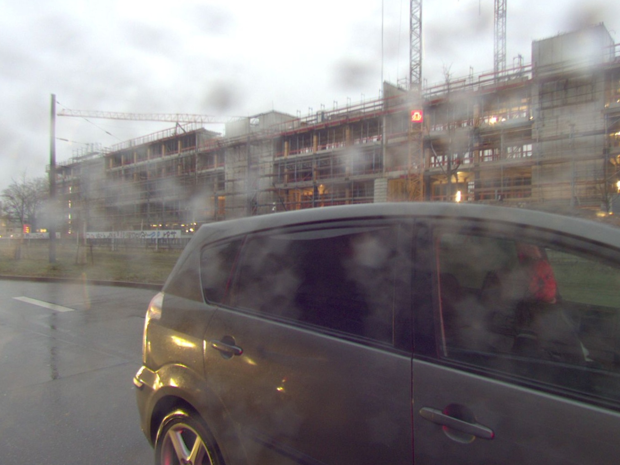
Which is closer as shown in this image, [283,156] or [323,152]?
[283,156]

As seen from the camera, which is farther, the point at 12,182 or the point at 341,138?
the point at 341,138

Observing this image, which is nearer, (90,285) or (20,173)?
(90,285)

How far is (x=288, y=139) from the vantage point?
63693mm

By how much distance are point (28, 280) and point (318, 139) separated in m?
48.8

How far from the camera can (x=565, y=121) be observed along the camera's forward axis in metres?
40.8

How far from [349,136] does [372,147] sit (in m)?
4.45

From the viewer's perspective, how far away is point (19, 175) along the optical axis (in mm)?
30171

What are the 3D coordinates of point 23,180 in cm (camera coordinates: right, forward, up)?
(-1890, 3020, 336)

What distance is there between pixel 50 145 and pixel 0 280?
14490 mm

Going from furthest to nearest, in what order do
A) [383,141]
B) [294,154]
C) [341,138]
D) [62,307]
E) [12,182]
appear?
[294,154] > [341,138] > [383,141] > [12,182] > [62,307]

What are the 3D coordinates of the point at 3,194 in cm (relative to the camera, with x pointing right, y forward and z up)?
(-1972, 2944, 239)

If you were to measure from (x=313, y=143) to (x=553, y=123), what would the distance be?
94.7ft

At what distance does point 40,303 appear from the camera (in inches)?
391

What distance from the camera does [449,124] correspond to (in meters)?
10.4

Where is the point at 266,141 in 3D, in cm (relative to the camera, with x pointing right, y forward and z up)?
(-623, 6595, 1269)

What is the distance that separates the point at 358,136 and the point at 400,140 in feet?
42.9

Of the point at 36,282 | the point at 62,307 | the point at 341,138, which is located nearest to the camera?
the point at 62,307

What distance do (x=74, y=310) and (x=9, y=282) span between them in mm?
7741

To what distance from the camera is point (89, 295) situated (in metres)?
11.0

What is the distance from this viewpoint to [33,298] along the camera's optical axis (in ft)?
34.9

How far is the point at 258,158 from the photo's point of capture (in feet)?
224

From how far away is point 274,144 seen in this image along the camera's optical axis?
66079 mm
